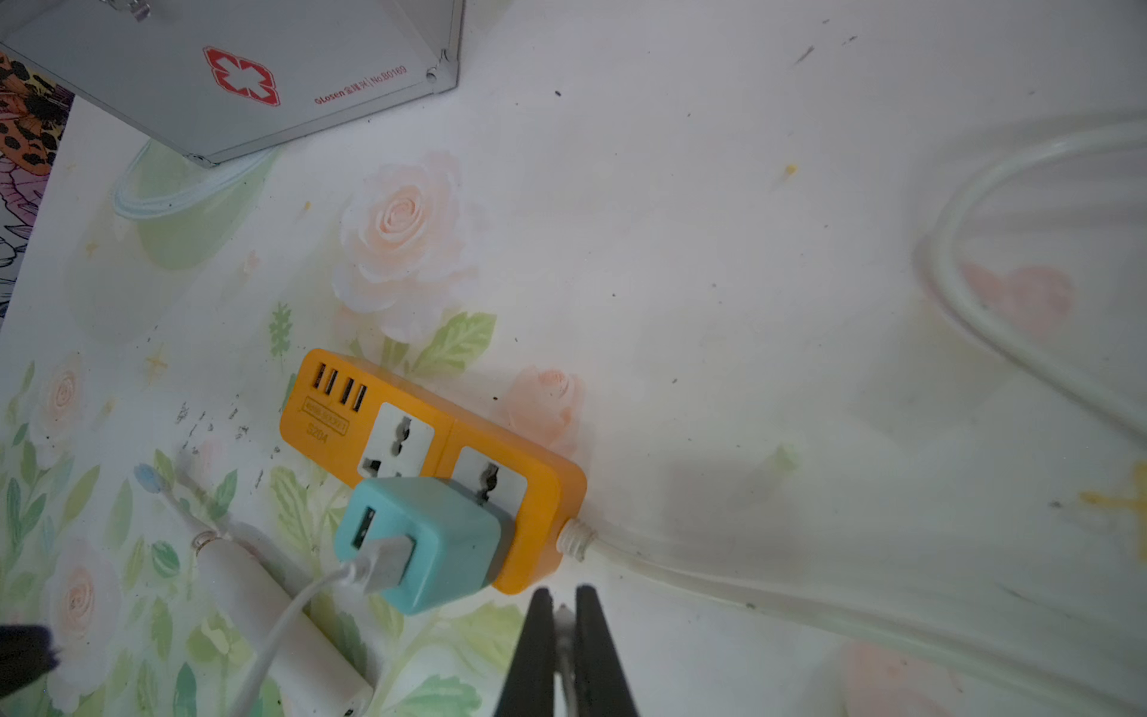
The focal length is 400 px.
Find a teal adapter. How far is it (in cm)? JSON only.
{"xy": [460, 533], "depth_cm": 12.9}
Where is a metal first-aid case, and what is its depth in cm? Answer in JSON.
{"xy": [229, 78], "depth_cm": 25.4}
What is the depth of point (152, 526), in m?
0.288
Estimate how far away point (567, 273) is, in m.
0.203
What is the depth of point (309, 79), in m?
0.253
